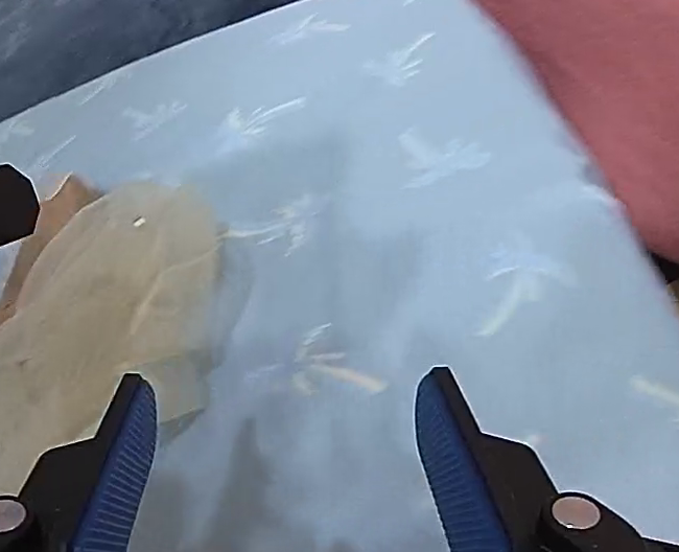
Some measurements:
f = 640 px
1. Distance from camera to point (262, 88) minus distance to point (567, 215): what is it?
121 mm.
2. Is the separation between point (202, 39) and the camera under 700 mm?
Yep.
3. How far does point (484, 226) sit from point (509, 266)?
25 mm.
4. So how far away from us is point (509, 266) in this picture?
268 mm.
